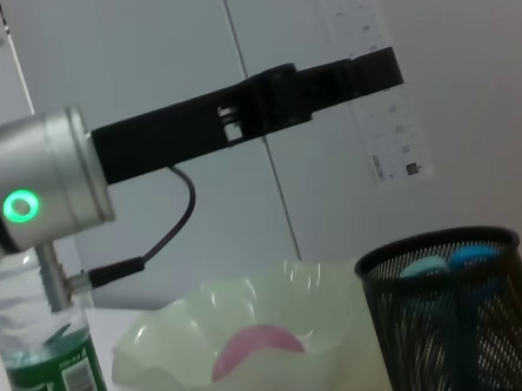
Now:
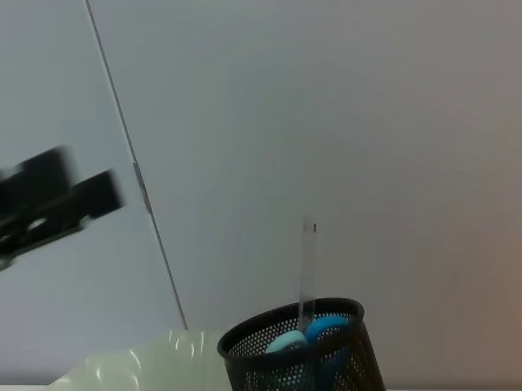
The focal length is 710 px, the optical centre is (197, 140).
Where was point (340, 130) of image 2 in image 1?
[481, 52]
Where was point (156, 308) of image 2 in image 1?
[270, 239]
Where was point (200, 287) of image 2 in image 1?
[316, 219]
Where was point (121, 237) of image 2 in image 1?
[234, 168]
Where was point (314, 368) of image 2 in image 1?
[455, 295]
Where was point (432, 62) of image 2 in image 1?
out of view
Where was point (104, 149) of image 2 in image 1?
[218, 79]
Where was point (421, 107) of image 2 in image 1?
out of view
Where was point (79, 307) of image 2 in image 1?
[190, 237]
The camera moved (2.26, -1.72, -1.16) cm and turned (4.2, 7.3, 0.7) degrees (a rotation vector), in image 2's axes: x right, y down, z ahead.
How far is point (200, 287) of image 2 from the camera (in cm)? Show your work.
Match in image 1: (316, 219)
Lens distortion: small
Without the rotation = (316, 219) rotated by (-4.2, -7.3, -0.7) degrees = (226, 270)
Parallax in x = 226 - 200 = 26 px
Pixels from centre = 226 - 197 = 29 px
Depth = (focal length × move right - pixels from centre × move ahead) / parallax = (710 × 2.26 - 29 × (-1.16)) / 26 = (1604.6 - (-33.64)) / 26 = 1638.24 / 26 = 63.0 cm
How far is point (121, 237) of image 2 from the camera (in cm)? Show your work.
Match in image 1: (234, 168)
Lens distortion: small
Without the rotation = (234, 168) rotated by (-4.2, -7.3, -0.7) degrees = (144, 221)
Parallax in x = 144 - 121 = 23 px
Pixels from centre = 144 - 197 = -53 px
Depth = (focal length × move right - pixels from centre × move ahead) / parallax = (710 × 2.26 - (-53) × (-1.16)) / 23 = (1604.6 - 61.48) / 23 = 1543.12 / 23 = 67.1 cm
